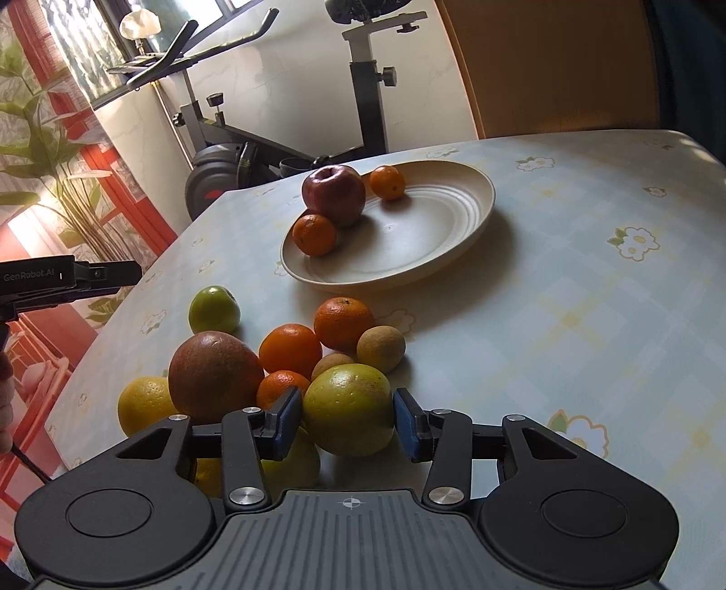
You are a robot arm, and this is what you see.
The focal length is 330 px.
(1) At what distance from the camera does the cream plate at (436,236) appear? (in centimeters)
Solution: about 26.4 centimeters
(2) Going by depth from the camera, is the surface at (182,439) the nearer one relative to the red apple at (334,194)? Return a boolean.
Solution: true
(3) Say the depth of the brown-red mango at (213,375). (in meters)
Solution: about 0.174 meters
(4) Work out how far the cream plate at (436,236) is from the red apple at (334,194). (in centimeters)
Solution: about 10.0 centimeters
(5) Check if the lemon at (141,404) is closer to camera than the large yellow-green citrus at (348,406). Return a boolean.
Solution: false
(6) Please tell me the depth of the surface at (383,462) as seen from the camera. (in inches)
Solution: about 6.3 inches
